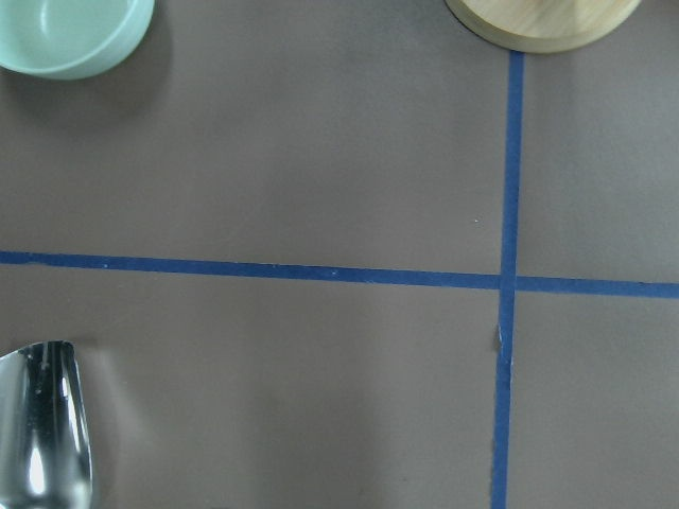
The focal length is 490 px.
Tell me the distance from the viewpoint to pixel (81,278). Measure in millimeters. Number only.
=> 363
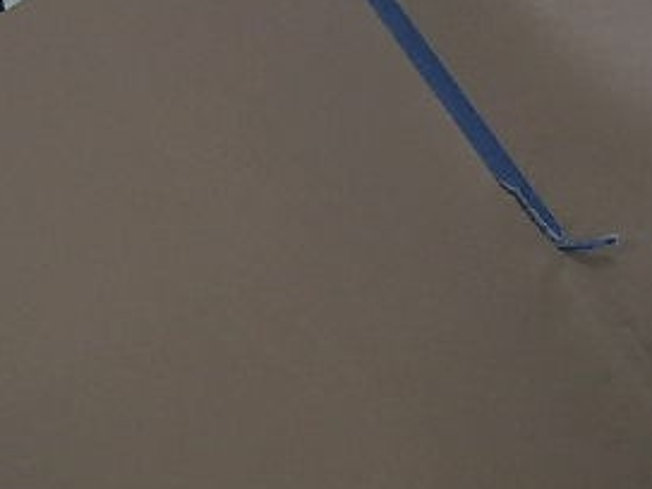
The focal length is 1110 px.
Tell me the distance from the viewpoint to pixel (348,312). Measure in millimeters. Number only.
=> 455
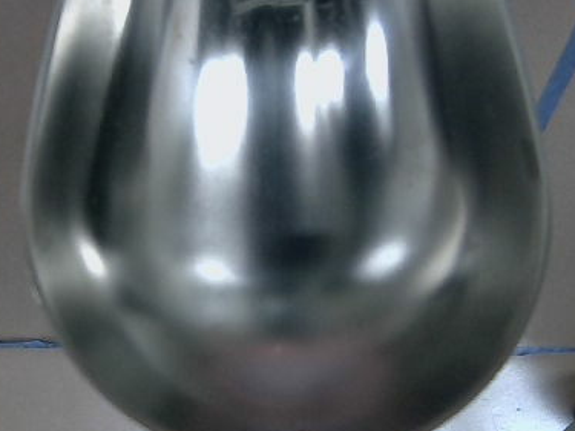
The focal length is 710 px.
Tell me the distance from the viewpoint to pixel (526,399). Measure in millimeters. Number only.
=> 550
